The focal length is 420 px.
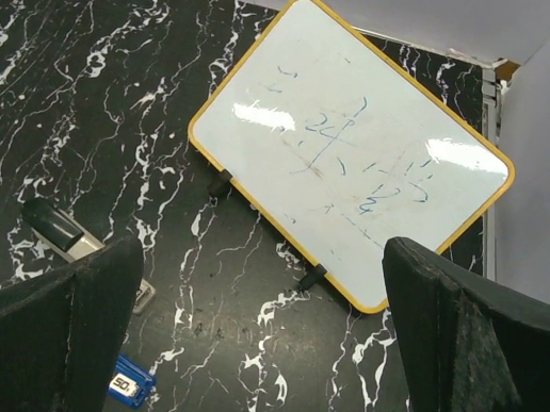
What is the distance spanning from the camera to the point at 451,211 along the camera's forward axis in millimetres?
410

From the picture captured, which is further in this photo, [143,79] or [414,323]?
[143,79]

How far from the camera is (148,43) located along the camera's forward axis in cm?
57.2

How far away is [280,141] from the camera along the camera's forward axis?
458mm

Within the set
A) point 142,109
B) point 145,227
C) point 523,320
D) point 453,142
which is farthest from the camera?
point 142,109

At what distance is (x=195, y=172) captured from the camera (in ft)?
1.656

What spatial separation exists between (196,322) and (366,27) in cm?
50.0

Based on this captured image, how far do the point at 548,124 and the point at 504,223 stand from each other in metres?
0.139

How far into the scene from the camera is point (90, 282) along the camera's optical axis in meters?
0.107

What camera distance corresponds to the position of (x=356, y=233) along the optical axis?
43.8cm

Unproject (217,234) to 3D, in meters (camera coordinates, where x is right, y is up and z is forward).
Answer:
(-0.064, -0.032, 0.478)

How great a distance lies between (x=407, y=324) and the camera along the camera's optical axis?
0.405 ft

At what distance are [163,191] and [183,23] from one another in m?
0.263

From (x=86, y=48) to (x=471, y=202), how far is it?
1.679 feet

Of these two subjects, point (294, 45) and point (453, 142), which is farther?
point (294, 45)

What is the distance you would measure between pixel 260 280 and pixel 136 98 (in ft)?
0.920

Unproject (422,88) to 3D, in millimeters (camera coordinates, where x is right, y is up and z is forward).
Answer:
(148, 118, 414)

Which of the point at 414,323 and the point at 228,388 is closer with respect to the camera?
the point at 414,323

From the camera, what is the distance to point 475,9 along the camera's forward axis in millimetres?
578

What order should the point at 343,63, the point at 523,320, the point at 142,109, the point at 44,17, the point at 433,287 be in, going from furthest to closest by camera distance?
the point at 44,17, the point at 142,109, the point at 343,63, the point at 433,287, the point at 523,320

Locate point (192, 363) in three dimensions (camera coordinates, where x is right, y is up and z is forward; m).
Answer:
(-0.082, -0.157, 0.422)

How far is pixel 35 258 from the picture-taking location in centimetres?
44.3

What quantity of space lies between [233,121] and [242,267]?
16.3 centimetres
